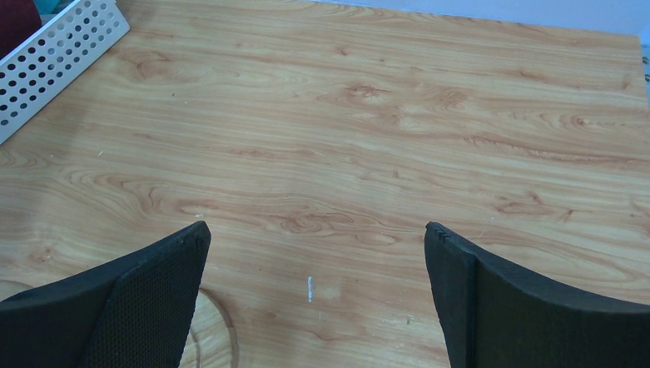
The surface at [169, 279] is less than 10 in from camera, true? Answer yes or no.

yes

The surface at [320, 182] is less than 7 in from camera, true? Answer yes or no.

no

The surface at [602, 69] is less than 8 in from camera, true? Answer yes or no.

no

The surface at [597, 273] is less than 20 in from camera, true? Answer yes or no.

yes

